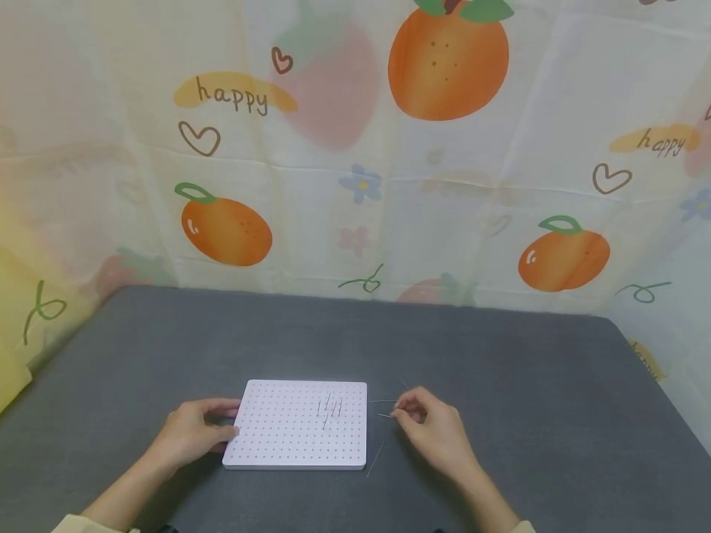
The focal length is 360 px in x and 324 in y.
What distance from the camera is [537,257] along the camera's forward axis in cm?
63.9

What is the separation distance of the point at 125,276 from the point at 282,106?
505 mm

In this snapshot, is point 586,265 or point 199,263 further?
point 199,263

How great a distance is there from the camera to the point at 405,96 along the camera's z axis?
46.6cm

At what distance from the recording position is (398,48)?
42.5 cm

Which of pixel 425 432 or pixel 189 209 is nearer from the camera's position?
pixel 425 432

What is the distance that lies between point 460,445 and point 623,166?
0.50 m

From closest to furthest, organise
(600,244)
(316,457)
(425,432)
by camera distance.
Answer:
(425,432)
(316,457)
(600,244)

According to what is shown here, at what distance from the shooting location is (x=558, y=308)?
2.323ft

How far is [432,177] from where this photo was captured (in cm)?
54.9

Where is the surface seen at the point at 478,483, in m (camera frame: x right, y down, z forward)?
(0.130, 0.254, 0.367)

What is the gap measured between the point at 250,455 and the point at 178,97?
1.714 feet

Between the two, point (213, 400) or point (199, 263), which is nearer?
point (213, 400)

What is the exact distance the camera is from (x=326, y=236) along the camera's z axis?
635 mm

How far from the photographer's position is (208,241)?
2.182 feet

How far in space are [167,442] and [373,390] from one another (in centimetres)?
28.3

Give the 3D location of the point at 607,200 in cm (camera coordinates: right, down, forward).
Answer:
(41.0, -12.0, 55.3)

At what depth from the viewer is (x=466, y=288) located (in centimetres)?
70.1

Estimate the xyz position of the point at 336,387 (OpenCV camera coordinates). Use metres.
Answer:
(-0.028, 0.206, 0.549)

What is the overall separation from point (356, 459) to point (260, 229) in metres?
0.42

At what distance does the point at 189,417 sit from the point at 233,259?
328mm

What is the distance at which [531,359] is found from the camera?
0.62m

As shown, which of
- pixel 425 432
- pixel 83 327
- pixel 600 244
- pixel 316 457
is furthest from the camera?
pixel 83 327
